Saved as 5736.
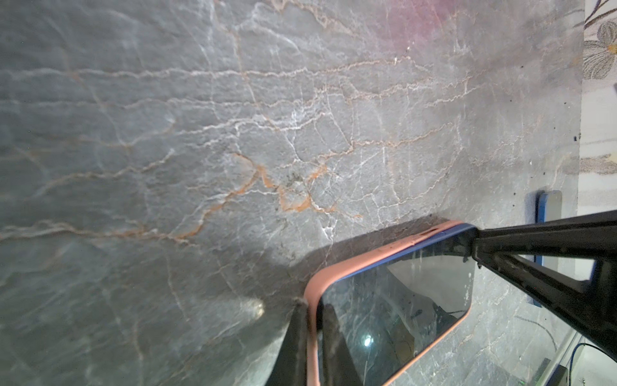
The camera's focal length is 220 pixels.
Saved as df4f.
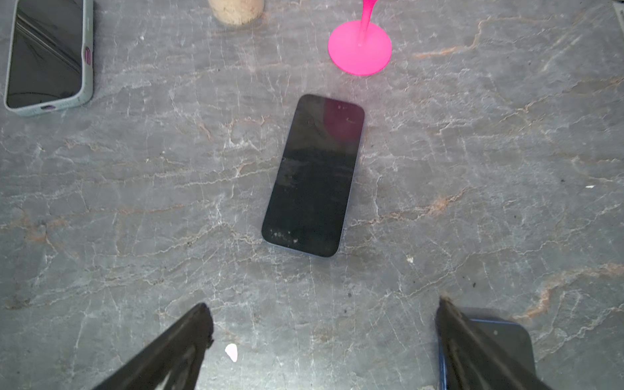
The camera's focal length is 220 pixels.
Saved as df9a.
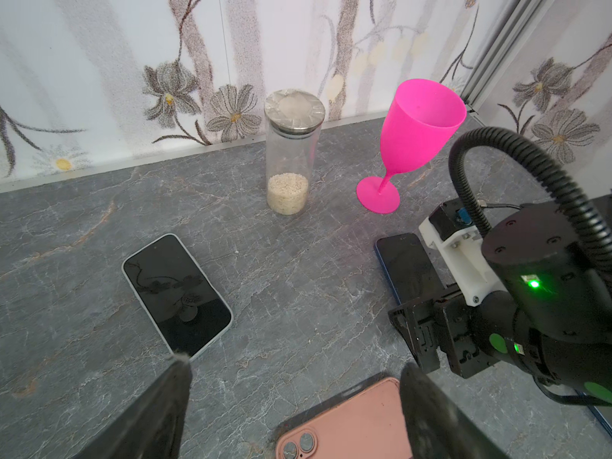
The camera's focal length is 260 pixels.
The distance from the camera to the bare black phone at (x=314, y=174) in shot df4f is 21.2 cm.
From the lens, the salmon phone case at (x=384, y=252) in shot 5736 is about 12.0 cm away.
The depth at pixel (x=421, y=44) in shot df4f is 26.0 cm.
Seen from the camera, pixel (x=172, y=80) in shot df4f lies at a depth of 24.9 cm.
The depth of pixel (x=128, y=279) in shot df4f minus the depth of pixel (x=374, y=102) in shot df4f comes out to -4.1 cm.
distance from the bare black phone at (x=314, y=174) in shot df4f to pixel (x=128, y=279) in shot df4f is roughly 17.9 cm
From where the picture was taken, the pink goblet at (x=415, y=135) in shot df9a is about 29.4 cm away.
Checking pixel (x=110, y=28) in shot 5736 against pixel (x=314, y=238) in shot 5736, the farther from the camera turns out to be pixel (x=314, y=238) in shot 5736.
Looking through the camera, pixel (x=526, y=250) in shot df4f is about 20.1 cm away.
